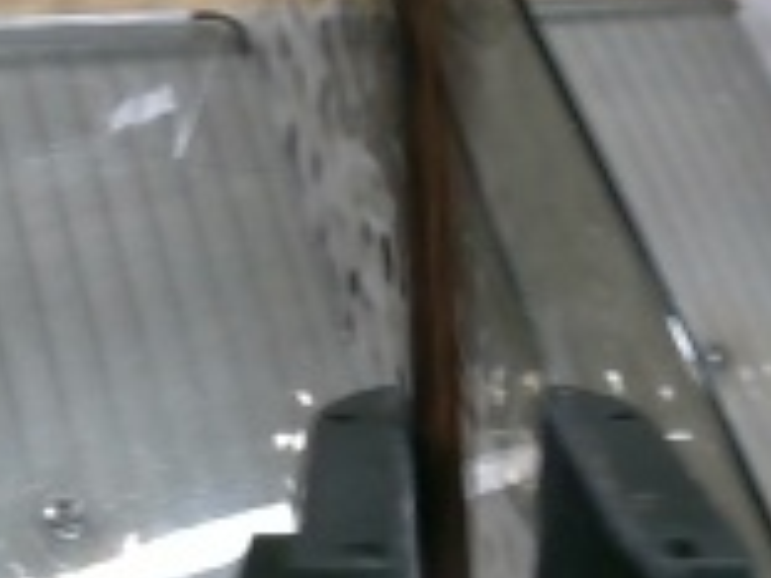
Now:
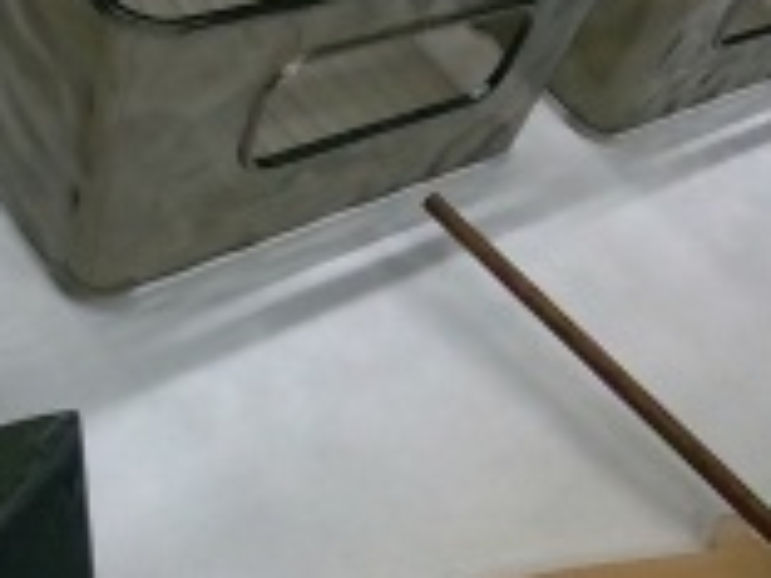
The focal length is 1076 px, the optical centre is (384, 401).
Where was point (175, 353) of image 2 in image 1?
out of view
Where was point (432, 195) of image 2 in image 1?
out of view
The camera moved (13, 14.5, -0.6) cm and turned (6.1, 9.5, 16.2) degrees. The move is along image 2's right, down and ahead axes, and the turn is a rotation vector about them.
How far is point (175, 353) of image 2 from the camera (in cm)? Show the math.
Same point in image 1: out of view, so can't triangulate
Depth ≈ 23.9 cm
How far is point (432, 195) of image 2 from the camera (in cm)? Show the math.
Same point in image 1: out of view, so can't triangulate
Depth ≈ 28.8 cm
